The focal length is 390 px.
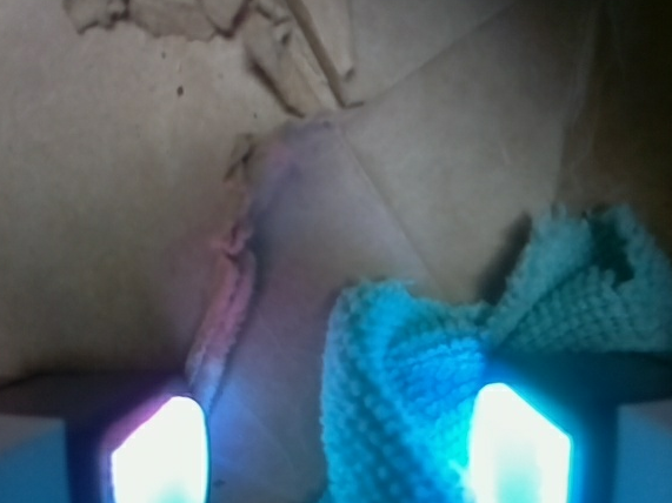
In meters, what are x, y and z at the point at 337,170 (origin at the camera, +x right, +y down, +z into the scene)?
(0.000, -0.013, 0.065)

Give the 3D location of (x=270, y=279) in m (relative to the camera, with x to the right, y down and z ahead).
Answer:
(-0.011, 0.005, 0.068)

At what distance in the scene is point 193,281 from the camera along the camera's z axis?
0.065 meters

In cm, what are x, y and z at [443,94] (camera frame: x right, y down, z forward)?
(1.8, -2.6, 6.5)

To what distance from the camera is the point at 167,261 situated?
6.4 centimetres

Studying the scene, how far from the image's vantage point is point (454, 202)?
0.227 feet

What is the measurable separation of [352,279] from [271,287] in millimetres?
14

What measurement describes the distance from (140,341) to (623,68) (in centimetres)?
10.2

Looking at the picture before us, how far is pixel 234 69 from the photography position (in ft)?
0.193

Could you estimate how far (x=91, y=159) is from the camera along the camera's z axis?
5.8 centimetres

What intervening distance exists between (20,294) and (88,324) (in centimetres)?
1.2

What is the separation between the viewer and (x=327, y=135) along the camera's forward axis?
0.063 metres

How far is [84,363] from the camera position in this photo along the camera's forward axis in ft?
0.209

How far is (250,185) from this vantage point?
63 millimetres

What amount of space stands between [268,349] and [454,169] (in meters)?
0.046

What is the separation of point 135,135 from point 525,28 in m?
0.067

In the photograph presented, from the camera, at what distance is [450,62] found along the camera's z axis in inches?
2.50

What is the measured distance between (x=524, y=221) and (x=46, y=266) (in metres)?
0.083
